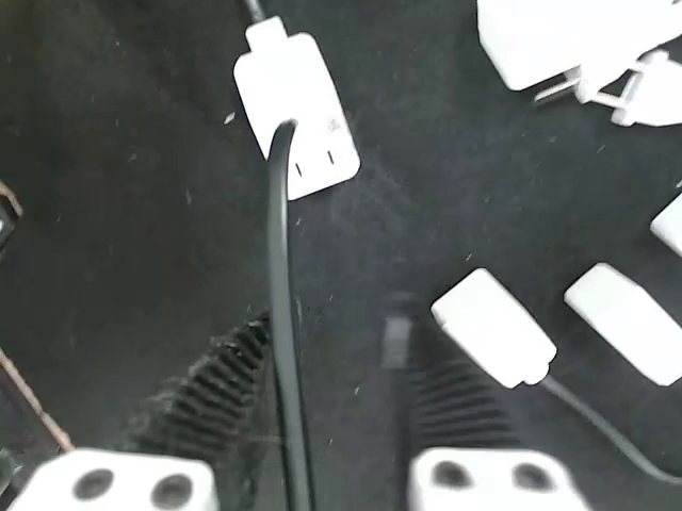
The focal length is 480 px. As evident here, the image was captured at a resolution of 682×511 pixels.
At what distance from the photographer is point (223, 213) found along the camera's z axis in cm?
19.5

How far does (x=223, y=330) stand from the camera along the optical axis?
0.721 ft

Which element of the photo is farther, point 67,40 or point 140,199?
point 140,199

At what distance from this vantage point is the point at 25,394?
23.9cm

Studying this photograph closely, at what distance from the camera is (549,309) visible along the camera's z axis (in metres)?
0.212

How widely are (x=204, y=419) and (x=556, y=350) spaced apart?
0.182 m

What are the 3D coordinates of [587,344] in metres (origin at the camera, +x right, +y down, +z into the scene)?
(0.114, 0.043, 0.219)

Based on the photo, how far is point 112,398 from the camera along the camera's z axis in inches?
9.39

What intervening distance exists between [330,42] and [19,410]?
0.229 meters

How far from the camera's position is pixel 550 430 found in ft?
0.795

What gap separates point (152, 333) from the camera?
0.221m

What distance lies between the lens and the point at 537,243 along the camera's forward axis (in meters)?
0.198

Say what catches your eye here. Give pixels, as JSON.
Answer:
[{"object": "black cable", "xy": [279, 265]}, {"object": "outlet socket", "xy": [295, 113]}]

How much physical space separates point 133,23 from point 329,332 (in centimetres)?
14.3

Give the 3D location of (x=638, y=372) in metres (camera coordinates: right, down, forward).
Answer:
(0.141, 0.057, 0.226)

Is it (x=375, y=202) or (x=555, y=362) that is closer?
(x=375, y=202)

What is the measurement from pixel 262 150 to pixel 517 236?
0.352ft

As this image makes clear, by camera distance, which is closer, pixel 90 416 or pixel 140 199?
pixel 140 199
